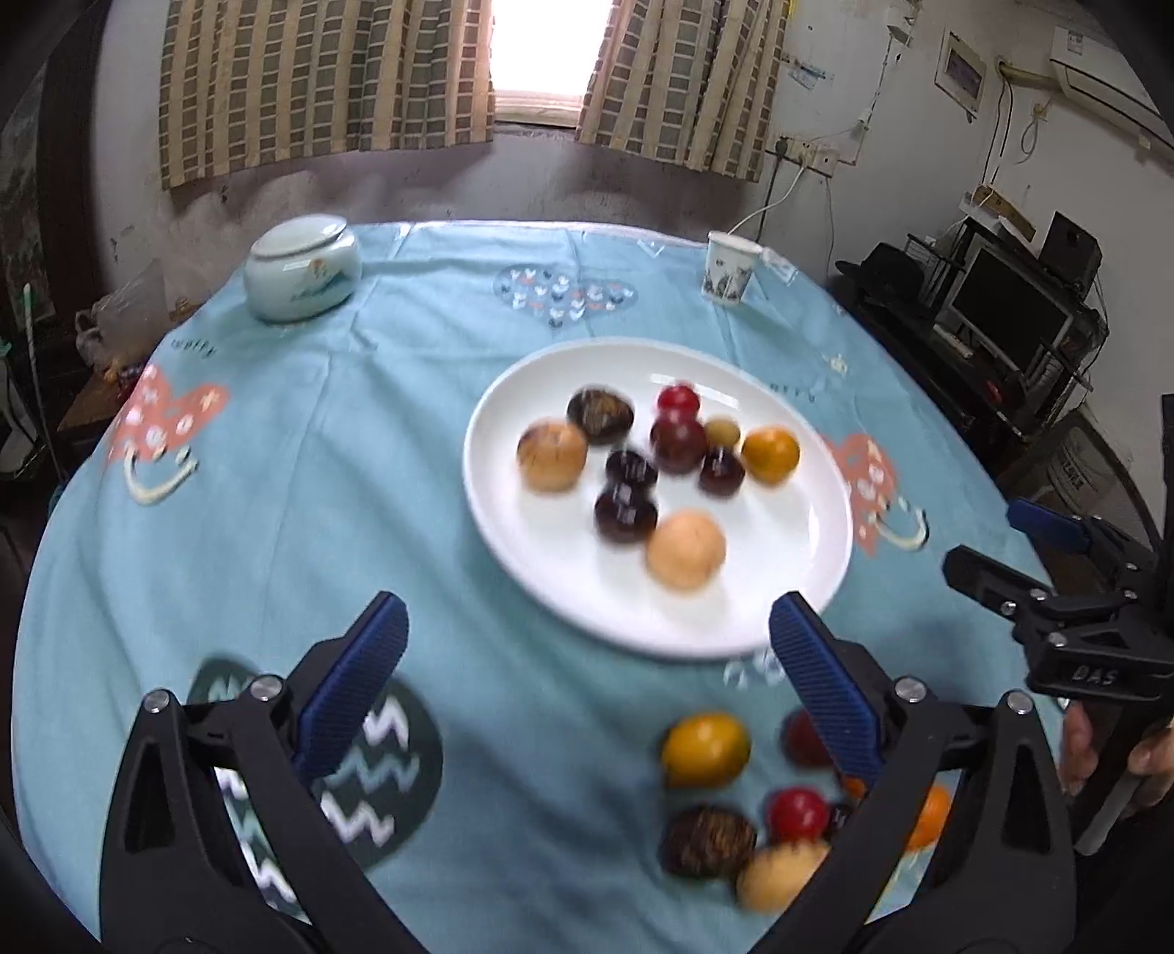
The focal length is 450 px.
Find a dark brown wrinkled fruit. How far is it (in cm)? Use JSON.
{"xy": [601, 412], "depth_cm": 29.5}
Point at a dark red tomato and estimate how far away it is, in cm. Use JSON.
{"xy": [797, 816], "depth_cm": 14.0}
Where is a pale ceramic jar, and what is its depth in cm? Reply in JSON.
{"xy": [303, 266], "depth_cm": 33.9}
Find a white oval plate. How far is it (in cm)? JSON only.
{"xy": [789, 538], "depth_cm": 27.8}
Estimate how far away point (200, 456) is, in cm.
24.2
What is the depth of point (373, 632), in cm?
8.9
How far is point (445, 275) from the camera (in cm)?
47.0
